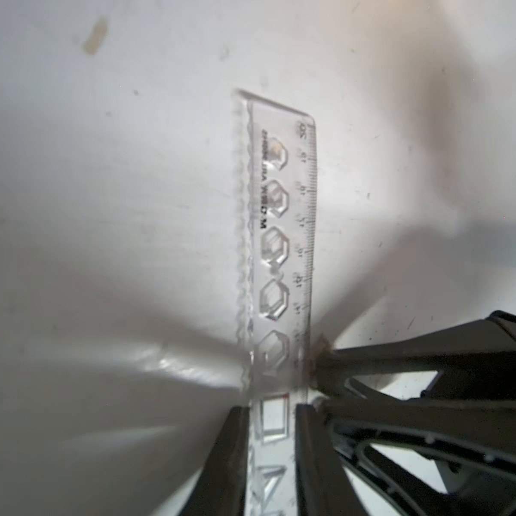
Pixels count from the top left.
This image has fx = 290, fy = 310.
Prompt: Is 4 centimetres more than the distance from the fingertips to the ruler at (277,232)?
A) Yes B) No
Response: B)

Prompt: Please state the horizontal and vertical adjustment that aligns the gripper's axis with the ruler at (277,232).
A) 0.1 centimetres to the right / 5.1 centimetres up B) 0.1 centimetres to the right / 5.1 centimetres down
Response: A)

